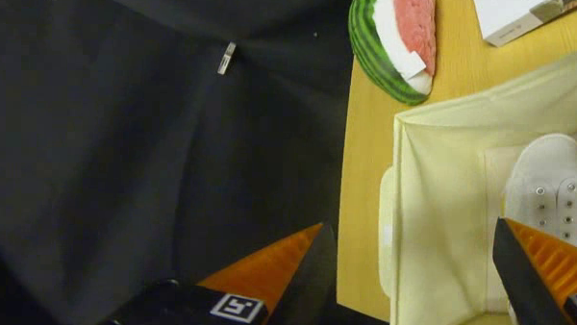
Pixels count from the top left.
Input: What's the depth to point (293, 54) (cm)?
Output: 100.8
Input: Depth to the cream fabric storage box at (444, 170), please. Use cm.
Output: 28.4
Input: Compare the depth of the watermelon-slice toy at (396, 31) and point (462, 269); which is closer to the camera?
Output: point (462, 269)
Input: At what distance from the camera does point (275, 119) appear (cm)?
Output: 101.9
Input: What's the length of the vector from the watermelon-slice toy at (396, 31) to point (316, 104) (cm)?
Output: 67.8
